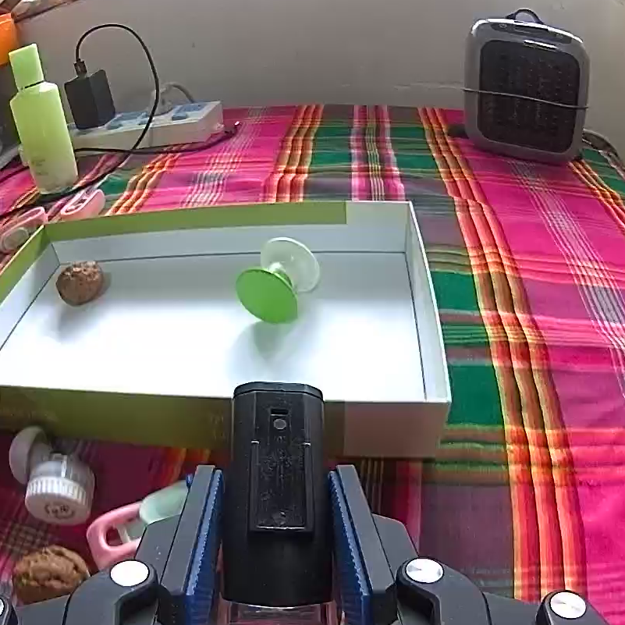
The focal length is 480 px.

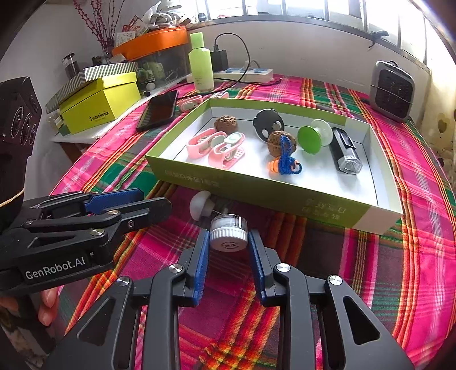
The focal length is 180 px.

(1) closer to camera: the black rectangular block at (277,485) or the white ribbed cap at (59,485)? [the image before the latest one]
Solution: the black rectangular block
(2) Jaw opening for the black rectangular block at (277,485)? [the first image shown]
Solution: 2.4 cm
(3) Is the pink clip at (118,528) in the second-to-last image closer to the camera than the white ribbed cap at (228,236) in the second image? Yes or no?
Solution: no
